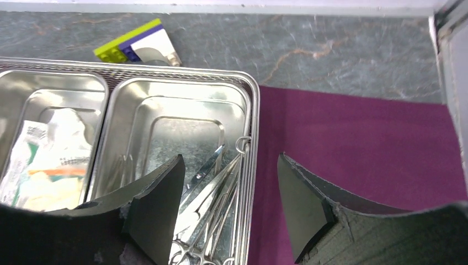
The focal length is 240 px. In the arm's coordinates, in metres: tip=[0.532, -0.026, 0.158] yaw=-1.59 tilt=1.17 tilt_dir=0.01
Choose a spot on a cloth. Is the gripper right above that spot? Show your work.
Cloth: pixel (377, 144)
Spot straight below the gripper: (236, 174)
Error right in the picture ≈ 0.162 m
Error up in the picture ≈ 0.038 m
Picture right, in the arm's axes = (cos(yaw), sin(yaw)) = (cos(-1.59), sin(-1.59)) = (-0.019, -1.000)
Picture up, in the arm's axes = (-sin(yaw), cos(yaw)) = (1.000, -0.019)
Move = error right · picture right + error up · picture up = 0.162 · (-0.019, -1.000) + 0.038 · (1.000, -0.019) = (0.035, -0.163) m
Goal = tip + move = (0.532, -0.026) + (0.035, -0.163) = (0.567, -0.189) m
Length of the move = √(0.035² + (-0.163)²) = 0.167 m
Lined up (within 0.02 m)? 0.167 ≥ 0.02, so no
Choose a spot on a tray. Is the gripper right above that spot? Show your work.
Tray: pixel (38, 92)
Spot straight below the gripper: (236, 174)
Error right in the picture ≈ -0.278 m
Error up in the picture ≈ 0.121 m
Picture right, in the arm's axes = (cos(yaw), sin(yaw)) = (cos(-1.59), sin(-1.59)) = (-0.019, -1.000)
Picture up, in the arm's axes = (-sin(yaw), cos(yaw)) = (1.000, -0.019)
Move = error right · picture right + error up · picture up = -0.278 · (-0.019, -1.000) + 0.121 · (1.000, -0.019) = (0.126, 0.276) m
Goal = tip + move = (0.532, -0.026) + (0.126, 0.276) = (0.658, 0.250) m
Length of the move = √(0.126² + 0.276²) = 0.303 m
Lined up (within 0.02 m)? 0.303 ≥ 0.02, so no
